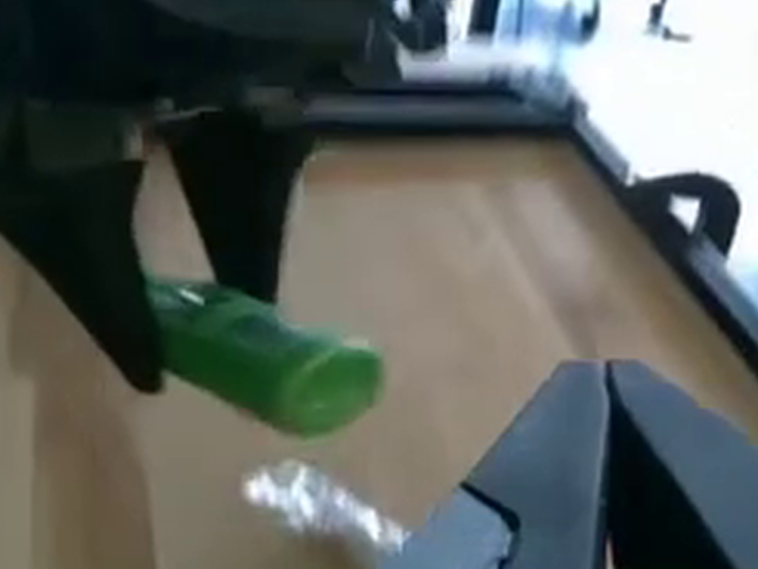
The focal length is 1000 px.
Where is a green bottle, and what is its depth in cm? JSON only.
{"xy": [286, 372], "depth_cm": 26.8}
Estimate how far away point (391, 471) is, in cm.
44.5
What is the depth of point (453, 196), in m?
0.658
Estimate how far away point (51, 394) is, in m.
0.445
